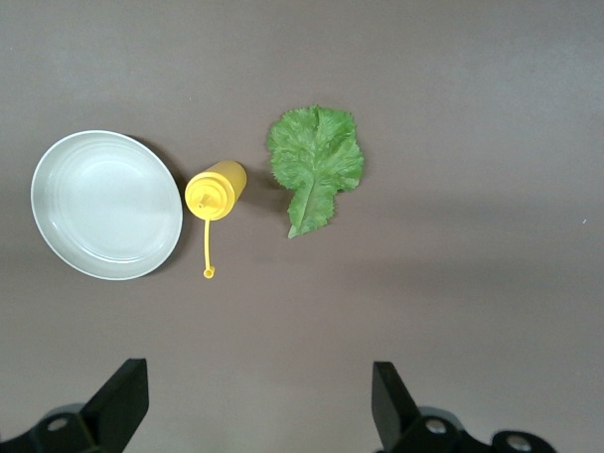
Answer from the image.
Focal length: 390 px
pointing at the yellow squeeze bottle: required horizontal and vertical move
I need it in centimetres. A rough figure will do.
Left by 6 centimetres, up by 7 centimetres
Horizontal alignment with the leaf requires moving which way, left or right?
Right
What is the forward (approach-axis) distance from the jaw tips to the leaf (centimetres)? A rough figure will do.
33 centimetres
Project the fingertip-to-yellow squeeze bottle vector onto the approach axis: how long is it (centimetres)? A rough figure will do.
20 centimetres
